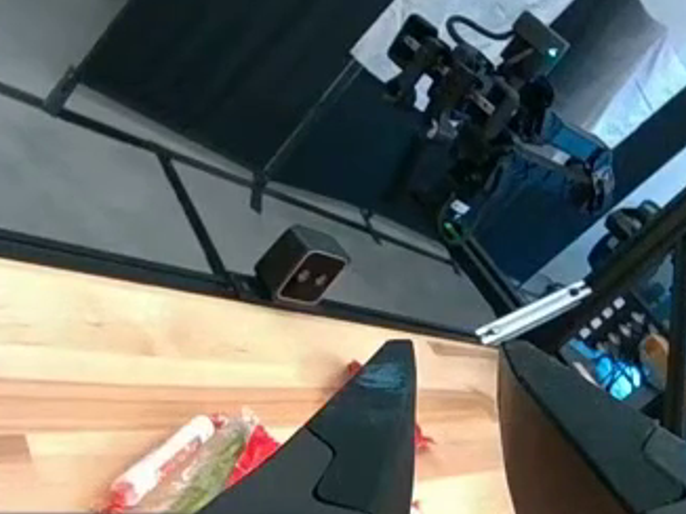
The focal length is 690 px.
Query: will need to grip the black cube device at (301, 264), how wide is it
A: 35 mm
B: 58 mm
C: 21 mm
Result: B
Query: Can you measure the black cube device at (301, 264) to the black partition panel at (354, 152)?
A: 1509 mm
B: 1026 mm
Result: A
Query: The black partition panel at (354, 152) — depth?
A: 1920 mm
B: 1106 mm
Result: A
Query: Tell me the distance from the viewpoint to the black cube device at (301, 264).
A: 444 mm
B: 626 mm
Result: A
